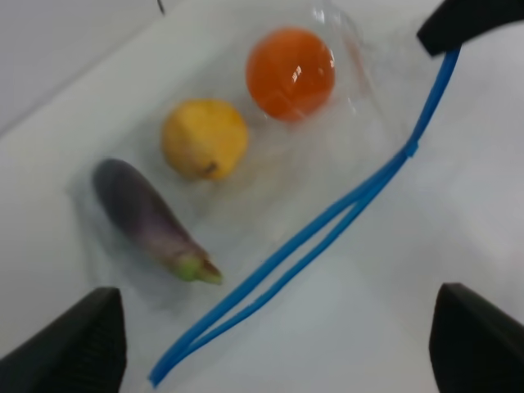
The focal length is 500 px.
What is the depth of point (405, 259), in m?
0.387
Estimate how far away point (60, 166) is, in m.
0.431
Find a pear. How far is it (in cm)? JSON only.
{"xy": [205, 137], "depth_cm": 38.8}
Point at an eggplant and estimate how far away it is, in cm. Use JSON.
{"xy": [151, 217], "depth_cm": 38.7}
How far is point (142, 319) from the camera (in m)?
0.372
